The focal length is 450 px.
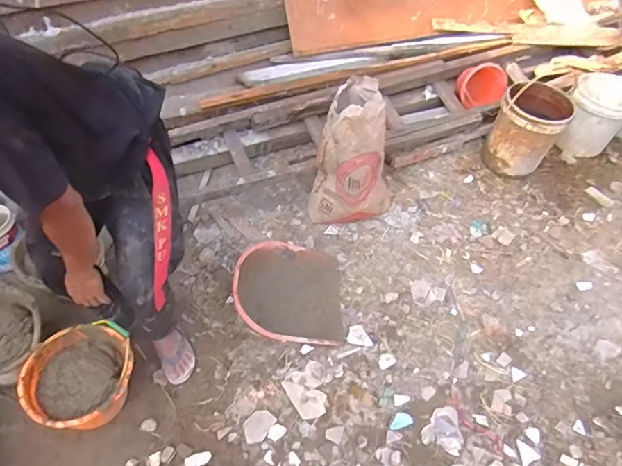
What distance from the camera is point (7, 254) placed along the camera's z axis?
163.6 cm

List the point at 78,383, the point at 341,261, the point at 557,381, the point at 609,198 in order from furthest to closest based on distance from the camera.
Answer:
the point at 609,198
the point at 341,261
the point at 557,381
the point at 78,383

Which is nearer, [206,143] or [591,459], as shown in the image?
[591,459]

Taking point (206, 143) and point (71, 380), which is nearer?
point (71, 380)

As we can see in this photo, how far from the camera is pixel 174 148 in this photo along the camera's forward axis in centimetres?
196.3

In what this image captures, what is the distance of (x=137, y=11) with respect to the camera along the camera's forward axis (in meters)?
1.93

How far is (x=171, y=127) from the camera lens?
1929mm

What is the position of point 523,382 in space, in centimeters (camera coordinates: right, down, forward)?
(72.8, 51.2, 154.8)

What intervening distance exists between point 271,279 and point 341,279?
0.28 m

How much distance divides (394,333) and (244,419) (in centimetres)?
60.6

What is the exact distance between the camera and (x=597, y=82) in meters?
2.20

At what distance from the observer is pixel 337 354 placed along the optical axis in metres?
1.59

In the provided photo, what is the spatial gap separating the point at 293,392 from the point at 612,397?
106.5cm

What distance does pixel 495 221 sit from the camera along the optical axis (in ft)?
6.61

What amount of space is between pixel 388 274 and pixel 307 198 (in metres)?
0.51

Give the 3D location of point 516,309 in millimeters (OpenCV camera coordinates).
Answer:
(784, 292, 1725)

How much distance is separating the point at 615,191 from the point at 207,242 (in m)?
1.91

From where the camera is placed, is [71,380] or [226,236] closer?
[71,380]

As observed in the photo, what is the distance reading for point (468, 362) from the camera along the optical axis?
5.218 feet

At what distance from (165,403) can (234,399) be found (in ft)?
0.72

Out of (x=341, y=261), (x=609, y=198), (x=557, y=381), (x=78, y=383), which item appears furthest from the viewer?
(x=609, y=198)

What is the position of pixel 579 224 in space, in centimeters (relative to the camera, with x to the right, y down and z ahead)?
(119.4, -3.9, 201.4)

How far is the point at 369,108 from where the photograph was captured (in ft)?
5.20
